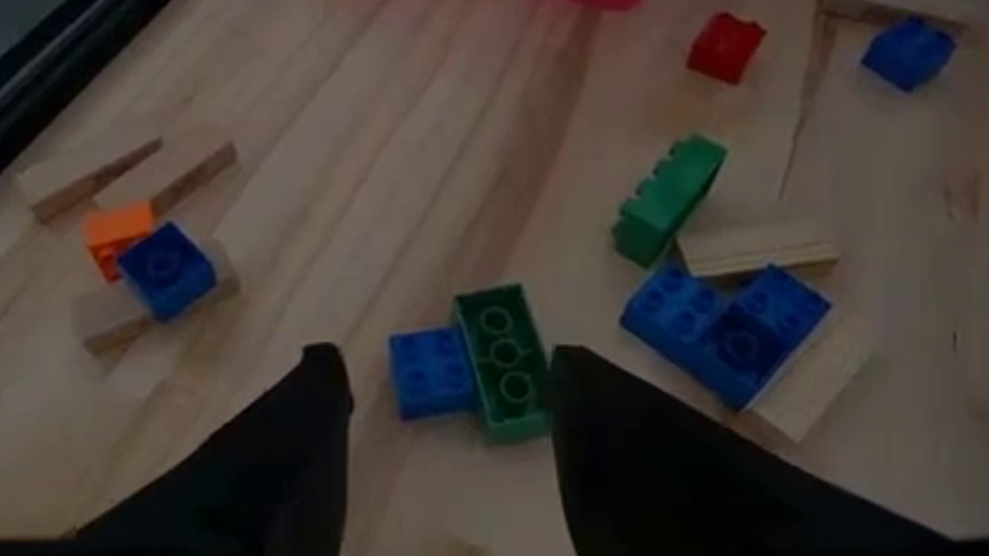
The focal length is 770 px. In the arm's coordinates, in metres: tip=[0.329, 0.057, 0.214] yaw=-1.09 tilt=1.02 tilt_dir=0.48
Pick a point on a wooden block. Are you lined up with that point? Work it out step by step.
Wooden block: at (55, 184)
Where the gripper would land if lowered vertically: below the picture
Offset right in the picture ≈ -0.184 m
Offset up in the picture ≈ 0.225 m
Picture right, in the arm's axes = (cos(yaw), sin(yaw)) = (cos(-1.09), sin(-1.09)) = (0.462, -0.887)
Picture up, in the arm's axes = (-sin(yaw), cos(yaw)) = (0.887, 0.462)
Move = offset right × picture right + offset up × picture up = -0.184 × (0.462, -0.887) + 0.225 × (0.887, 0.462) = (0.115, 0.267) m
New position = tip + move = (0.329, 0.057) + (0.115, 0.267) = (0.444, 0.324) m
Length of the move = √(0.115² + 0.267²) = 0.291 m
Lined up (within 0.02 m)? 0.291 ≥ 0.02, so no
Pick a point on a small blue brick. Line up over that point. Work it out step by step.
Small blue brick: at (431, 374)
Where the gripper would land if lowered vertically: below the picture
Offset right in the picture ≈ 0.007 m
Offset up in the picture ≈ 0.109 m
Picture right, in the arm's axes = (cos(yaw), sin(yaw)) = (cos(-1.09), sin(-1.09)) = (0.462, -0.887)
Picture up, in the arm's axes = (-sin(yaw), cos(yaw)) = (0.887, 0.462)
Move = offset right × picture right + offset up × picture up = 0.007 × (0.462, -0.887) + 0.109 × (0.887, 0.462) = (0.100, 0.044) m
New position = tip + move = (0.329, 0.057) + (0.100, 0.044) = (0.429, 0.101) m
Length of the move = √(0.100² + 0.044²) = 0.109 m
Lined up before the move (within 0.02 m)? 0.109 ≥ 0.02, so no
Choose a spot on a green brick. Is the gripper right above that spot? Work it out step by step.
Green brick: at (493, 317)
Where the gripper would land if lowered vertically: below the picture
Offset right in the picture ≈ 0.035 m
Offset up in the picture ≈ 0.135 m
Picture right, in the arm's axes = (cos(yaw), sin(yaw)) = (cos(-1.09), sin(-1.09)) = (0.462, -0.887)
Picture up, in the arm's axes = (-sin(yaw), cos(yaw)) = (0.887, 0.462)
Move = offset right × picture right + offset up × picture up = 0.035 × (0.462, -0.887) + 0.135 × (0.887, 0.462) = (0.136, 0.031) m
New position = tip + move = (0.329, 0.057) + (0.136, 0.031) = (0.465, 0.088) m
Length of the move = √(0.136² + 0.031²) = 0.139 m
Lined up (within 0.02 m)? 0.139 ≥ 0.02, so no
